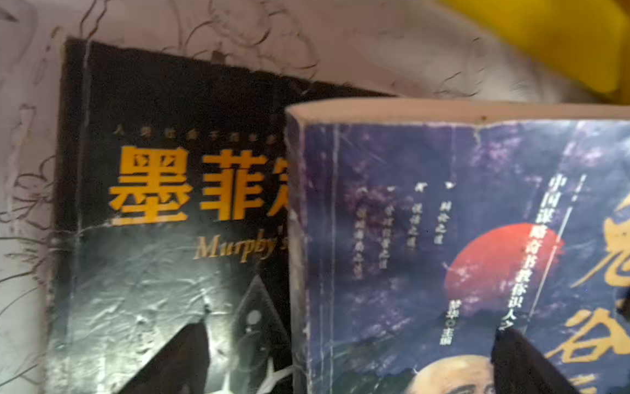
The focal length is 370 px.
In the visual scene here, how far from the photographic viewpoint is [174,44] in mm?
154

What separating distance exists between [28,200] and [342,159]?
12.1cm

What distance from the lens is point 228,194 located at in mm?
160

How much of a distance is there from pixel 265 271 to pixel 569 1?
35.7 centimetres

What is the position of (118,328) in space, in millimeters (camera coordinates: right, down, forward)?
(-71, 44, 151)

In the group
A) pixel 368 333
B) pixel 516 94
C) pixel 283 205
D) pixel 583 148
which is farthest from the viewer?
pixel 516 94

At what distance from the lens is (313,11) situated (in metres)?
0.183

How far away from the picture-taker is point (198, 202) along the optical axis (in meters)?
0.155

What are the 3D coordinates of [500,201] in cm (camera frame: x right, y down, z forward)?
(5.0, 0.1, 9.6)

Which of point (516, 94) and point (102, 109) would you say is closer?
point (102, 109)

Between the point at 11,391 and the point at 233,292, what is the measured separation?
7.7cm

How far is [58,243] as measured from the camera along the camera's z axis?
135 millimetres

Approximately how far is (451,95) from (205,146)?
179mm

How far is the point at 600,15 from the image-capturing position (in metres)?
0.345

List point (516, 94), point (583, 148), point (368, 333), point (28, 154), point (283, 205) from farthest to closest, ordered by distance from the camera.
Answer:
point (516, 94) > point (283, 205) > point (28, 154) > point (368, 333) > point (583, 148)

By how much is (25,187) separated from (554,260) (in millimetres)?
179

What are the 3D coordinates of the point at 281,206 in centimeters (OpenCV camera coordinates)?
(-1.5, 0.3, 17.2)

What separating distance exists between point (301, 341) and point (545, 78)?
33.5 cm

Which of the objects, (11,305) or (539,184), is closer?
(539,184)

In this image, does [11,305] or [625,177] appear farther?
[11,305]

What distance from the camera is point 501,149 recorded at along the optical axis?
0.087 meters

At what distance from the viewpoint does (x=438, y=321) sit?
0.117 m

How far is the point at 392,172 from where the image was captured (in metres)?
0.087
